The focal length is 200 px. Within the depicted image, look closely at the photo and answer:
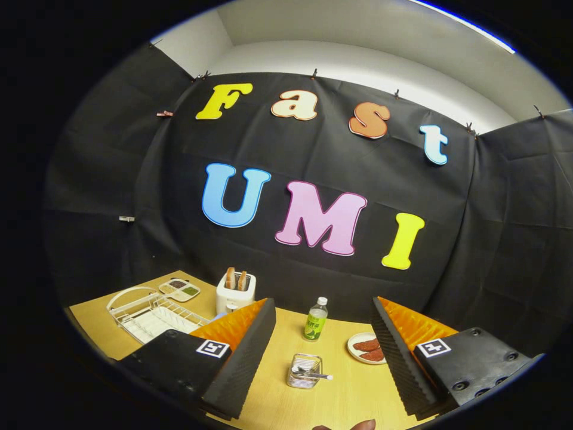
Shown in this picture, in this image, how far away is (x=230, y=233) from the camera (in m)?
0.874

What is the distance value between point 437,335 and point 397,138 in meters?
1.004

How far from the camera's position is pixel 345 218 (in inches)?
31.66

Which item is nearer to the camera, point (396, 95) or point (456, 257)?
point (456, 257)

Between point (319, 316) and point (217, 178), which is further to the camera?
point (217, 178)

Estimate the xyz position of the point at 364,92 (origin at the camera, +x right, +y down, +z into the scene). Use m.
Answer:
(0.379, -0.783, 0.810)

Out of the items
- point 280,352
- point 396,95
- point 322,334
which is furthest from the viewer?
point 396,95

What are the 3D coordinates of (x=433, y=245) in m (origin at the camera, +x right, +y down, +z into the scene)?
(0.706, 0.167, 0.748)

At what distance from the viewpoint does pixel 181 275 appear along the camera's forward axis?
0.826 metres

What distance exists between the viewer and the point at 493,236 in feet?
1.828

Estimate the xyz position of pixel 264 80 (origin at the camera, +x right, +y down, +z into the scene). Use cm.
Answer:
(-19.0, -89.9, 88.7)

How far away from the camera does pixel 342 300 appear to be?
31.30 inches

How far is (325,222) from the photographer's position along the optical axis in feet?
2.670

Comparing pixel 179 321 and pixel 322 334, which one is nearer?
pixel 179 321

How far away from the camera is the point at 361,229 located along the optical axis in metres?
0.796

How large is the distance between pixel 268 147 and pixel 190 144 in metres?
0.474

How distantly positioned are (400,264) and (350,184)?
0.489 metres

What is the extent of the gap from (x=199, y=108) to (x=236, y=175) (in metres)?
0.622

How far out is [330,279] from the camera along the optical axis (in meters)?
0.805

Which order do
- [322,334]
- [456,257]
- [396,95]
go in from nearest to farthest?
[322,334] < [456,257] < [396,95]

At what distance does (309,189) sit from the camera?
828 mm

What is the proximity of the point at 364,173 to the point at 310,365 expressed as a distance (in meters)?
0.845

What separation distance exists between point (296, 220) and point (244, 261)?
1.064ft
